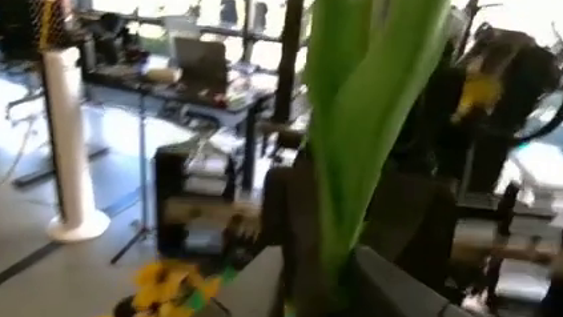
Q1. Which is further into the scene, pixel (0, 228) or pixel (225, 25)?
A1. pixel (225, 25)

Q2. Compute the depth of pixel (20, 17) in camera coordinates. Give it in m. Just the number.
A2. 2.18

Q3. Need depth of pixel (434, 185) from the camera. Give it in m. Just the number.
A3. 0.17

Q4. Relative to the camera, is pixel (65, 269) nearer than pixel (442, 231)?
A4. Nope.

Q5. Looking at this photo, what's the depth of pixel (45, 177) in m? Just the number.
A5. 2.91

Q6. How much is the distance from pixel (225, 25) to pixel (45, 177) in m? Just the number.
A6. 1.78

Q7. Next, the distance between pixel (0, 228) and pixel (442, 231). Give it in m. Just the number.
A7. 2.72

